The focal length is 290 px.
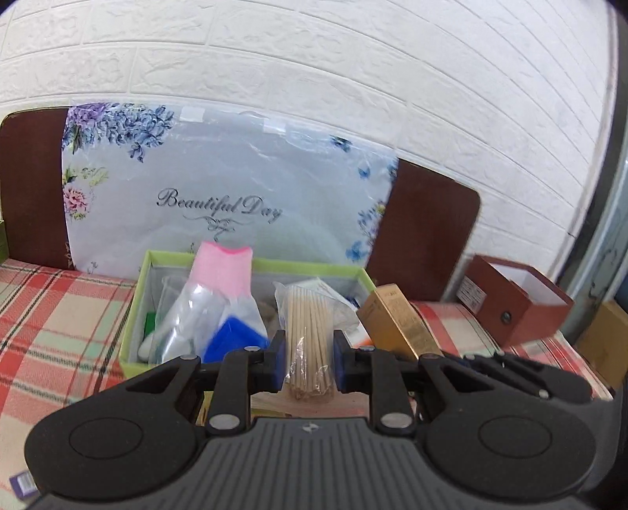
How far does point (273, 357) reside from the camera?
0.341ft

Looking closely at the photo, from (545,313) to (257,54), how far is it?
2.145 ft

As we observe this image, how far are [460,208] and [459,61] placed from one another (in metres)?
0.26

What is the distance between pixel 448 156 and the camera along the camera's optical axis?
424 millimetres

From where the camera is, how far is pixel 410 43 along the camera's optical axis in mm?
315

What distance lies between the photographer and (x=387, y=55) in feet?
1.06

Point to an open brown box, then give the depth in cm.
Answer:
(514, 297), 42.7 cm

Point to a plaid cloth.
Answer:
(51, 314)

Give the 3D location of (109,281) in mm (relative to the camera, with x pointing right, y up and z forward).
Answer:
(-294, -23, 356)

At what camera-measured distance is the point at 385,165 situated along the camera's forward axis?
389 millimetres

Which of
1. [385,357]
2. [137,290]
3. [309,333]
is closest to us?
[385,357]

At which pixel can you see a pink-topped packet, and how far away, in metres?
(221, 274), 0.296 metres

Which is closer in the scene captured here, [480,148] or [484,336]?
[480,148]

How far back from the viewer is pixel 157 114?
0.29m

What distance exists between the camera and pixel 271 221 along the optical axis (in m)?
0.39

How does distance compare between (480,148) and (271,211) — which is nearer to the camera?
(271,211)

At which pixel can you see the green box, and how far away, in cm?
[131, 314], 21.5 cm

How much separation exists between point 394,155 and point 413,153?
0.142 ft

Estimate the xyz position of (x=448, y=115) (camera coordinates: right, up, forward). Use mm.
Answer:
(222, 240, 387)

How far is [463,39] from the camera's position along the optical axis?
0.32m

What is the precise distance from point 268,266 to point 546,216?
2.287ft

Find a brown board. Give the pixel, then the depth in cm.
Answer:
[427,227], 45.8 cm
